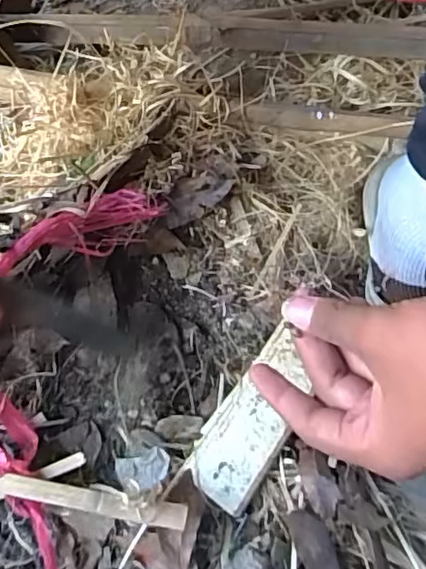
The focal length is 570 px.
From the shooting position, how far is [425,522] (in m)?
0.43

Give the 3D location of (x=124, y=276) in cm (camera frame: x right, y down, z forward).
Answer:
(-7.4, -0.8, 47.9)

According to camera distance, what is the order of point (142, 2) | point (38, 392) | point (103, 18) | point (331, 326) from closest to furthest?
point (331, 326)
point (38, 392)
point (103, 18)
point (142, 2)

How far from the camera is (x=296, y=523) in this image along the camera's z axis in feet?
1.31

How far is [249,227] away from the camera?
1.519 ft

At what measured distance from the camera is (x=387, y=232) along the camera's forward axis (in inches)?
16.09

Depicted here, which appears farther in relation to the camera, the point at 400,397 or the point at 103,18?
the point at 103,18

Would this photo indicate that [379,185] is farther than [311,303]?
Yes

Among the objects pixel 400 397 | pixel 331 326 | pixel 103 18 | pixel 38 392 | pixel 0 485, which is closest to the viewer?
pixel 400 397

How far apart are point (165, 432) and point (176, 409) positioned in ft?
0.06

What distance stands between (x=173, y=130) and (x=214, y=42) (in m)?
0.09

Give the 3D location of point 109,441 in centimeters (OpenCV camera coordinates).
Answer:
(-7.9, 11.5, 45.0)

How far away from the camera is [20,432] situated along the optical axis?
422 mm

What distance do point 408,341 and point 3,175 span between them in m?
0.37

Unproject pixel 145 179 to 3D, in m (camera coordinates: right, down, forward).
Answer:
(-0.055, -0.086, 0.454)

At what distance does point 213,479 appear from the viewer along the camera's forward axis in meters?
0.42

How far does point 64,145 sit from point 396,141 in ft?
0.93

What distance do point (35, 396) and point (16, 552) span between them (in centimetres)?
10.2

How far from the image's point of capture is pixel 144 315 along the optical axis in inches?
18.53

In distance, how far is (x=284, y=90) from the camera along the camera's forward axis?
0.52 m

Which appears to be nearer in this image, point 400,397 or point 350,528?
point 400,397

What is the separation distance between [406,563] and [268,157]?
31.2 centimetres

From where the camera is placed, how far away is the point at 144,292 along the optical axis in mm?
481
